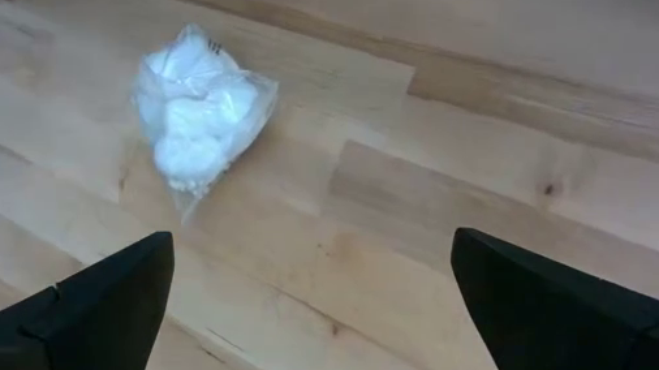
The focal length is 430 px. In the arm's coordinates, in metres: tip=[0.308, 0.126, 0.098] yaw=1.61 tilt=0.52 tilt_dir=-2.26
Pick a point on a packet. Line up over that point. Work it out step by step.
Packet: at (197, 114)
Going straight down, the gripper lands at: (393, 217)
Error right in the image ≈ -0.092 m
Error up in the image ≈ 0.052 m
Image right, in the arm's axes = (cos(yaw), sin(yaw)) = (cos(1.61), sin(1.61)) = (-0.039, 0.999)
Image up, in the arm's axes = (-sin(yaw), cos(yaw)) = (-0.999, -0.039)
Move = error right · image right + error up · image up = -0.092 · (-0.039, 0.999) + 0.052 · (-0.999, -0.039) = (-0.048, -0.094) m
Target = tip + move = (0.308, 0.126) + (-0.048, -0.094) = (0.260, 0.032) m
Length of the move = √((-0.048)² + (-0.094)²) = 0.106 m
Lined up before moving (within 0.02 m)? 0.106 ≥ 0.02, so no
